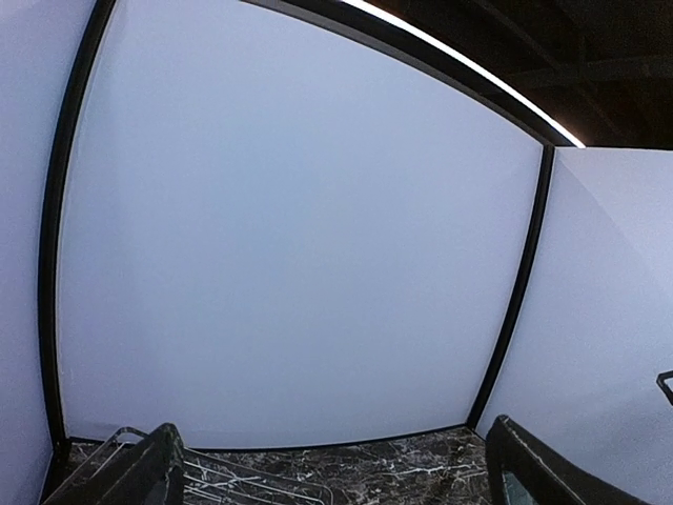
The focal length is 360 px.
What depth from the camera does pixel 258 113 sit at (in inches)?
24.74

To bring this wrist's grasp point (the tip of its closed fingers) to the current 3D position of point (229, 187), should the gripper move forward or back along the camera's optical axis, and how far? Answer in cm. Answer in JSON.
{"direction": "forward", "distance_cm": 54.5}

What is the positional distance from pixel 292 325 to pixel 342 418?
0.31 m

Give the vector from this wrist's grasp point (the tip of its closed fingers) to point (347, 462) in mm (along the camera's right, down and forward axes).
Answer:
(45, 444, 672)

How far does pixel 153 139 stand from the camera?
0.56m

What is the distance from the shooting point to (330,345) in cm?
79.2

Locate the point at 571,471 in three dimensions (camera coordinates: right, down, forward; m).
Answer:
(0.053, 0.048, 0.056)

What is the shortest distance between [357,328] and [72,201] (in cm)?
64.9

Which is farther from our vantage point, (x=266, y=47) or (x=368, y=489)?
(x=368, y=489)

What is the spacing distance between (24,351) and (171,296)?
0.988 ft

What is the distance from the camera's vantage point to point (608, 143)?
10.322ft

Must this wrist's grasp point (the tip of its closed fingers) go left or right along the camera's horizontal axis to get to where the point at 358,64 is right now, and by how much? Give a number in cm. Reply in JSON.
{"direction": "right", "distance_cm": 6.1}

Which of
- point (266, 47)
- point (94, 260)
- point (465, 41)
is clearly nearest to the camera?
point (94, 260)

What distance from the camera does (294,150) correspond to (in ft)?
2.20

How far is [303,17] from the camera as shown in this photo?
613 millimetres

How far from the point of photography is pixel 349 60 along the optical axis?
674 millimetres

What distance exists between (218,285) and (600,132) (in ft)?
14.06

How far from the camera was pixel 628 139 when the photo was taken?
2940 millimetres

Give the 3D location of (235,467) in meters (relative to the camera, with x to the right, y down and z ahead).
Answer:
(-0.198, 0.455, 0.660)

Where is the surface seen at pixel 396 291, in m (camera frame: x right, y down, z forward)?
(0.162, 0.090, 0.836)

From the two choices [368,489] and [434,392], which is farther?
[434,392]

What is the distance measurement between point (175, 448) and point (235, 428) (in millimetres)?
749

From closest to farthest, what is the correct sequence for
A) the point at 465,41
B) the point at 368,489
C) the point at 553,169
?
the point at 368,489 → the point at 553,169 → the point at 465,41

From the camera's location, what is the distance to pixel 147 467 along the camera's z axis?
71mm

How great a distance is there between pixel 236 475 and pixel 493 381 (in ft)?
2.75

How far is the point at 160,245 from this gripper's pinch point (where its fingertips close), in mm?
602

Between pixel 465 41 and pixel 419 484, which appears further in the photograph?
pixel 465 41
